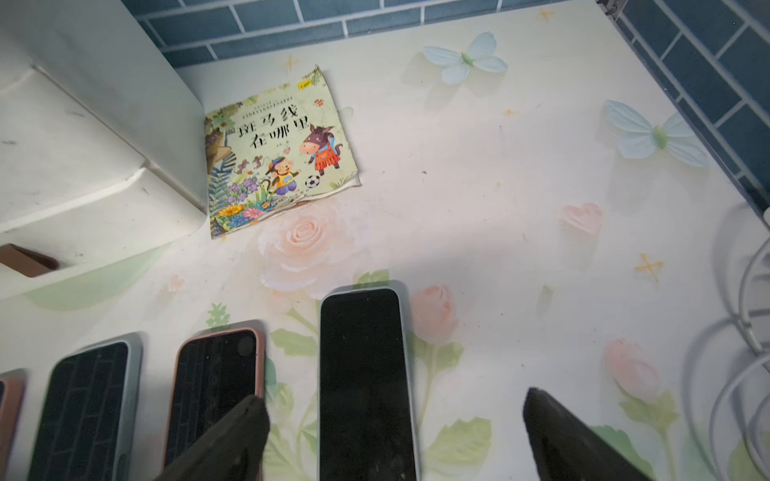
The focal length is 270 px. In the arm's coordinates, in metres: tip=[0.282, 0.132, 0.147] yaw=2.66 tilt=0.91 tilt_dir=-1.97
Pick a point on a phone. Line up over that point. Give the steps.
Phone: at (365, 399)
Where the gripper would land: (407, 394)
Offset right in the image ≈ -0.033 m
Offset up in the image ≈ -0.004 m
Image right, in the arm's axes = (cos(yaw), sin(yaw)) = (cos(2.66), sin(2.66)) = (-0.886, 0.463)
Image up, in the arm's axes = (-sin(yaw), cos(yaw)) = (-0.463, -0.886)
Move = offset right × image right + offset up × image up = -0.033 × (-0.886, 0.463) + (-0.004) × (-0.463, -0.886) = (0.031, -0.012) m
Goal = tip + move = (0.282, 0.132) + (0.031, -0.012) = (0.313, 0.120) m
Distance to move = √(0.031² + (-0.012)²) = 0.033 m
Lined up already (within 0.02 m)? 0.033 ≥ 0.02, so no
